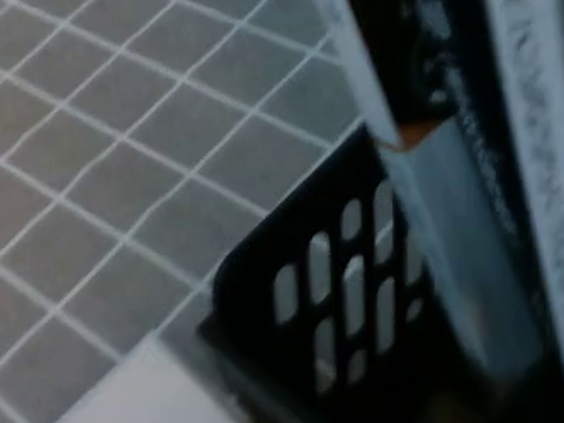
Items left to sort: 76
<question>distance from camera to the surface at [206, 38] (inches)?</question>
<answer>19.1 inches</answer>
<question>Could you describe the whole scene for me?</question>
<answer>A black holder with rounded slots cut into its side sits against a grey surface marked with white grid lines. Several thin, book-like items in white, dark and bluish grey stand at the right, and part of something white shows at the bottom. The picture is rather blurry.</answer>
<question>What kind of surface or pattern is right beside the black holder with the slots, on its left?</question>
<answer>A grey surface with a white grid</answer>
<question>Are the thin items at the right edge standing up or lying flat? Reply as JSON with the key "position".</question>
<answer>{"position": "standing up"}</answer>
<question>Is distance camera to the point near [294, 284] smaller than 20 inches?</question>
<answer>yes</answer>
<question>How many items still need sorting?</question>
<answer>76 items</answer>
